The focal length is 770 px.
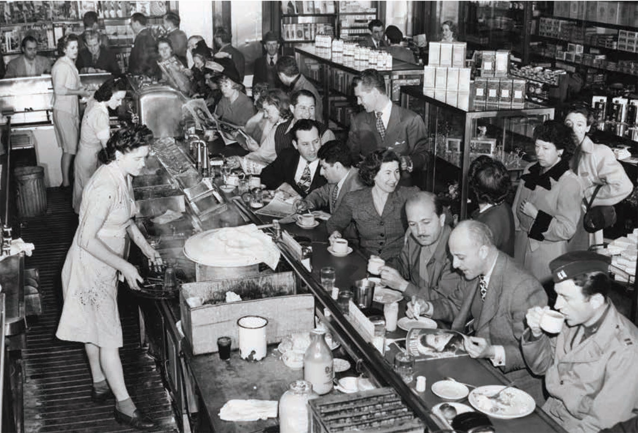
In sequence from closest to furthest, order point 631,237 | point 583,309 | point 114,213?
point 583,309 < point 114,213 < point 631,237

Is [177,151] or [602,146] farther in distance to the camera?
[177,151]

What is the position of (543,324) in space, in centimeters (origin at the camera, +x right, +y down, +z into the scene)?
(85, 41, 291)

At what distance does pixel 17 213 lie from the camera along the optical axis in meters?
7.75

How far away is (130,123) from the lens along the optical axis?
812cm

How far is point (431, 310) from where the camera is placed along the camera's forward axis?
3.52 m

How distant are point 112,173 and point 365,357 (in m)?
1.93

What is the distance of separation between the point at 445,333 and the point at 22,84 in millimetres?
7663

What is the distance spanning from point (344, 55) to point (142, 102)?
2.47m

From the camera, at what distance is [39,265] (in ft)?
22.1

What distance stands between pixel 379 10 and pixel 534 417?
11061 mm

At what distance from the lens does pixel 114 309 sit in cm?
423

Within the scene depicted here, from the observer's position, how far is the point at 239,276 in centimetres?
375

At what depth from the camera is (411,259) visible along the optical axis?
421cm

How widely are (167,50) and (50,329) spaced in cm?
456

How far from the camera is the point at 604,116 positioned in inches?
291

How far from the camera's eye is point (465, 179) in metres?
6.02

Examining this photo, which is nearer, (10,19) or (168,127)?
(168,127)

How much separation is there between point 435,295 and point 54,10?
10.1 metres

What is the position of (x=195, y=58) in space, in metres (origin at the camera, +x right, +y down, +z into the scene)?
(-1.61, -2.04, 9.98)

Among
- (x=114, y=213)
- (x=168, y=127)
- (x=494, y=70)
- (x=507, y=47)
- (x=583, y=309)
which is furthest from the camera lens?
(x=507, y=47)

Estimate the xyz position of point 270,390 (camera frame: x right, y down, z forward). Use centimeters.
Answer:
(-19, 69, 305)

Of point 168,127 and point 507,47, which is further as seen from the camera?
point 507,47
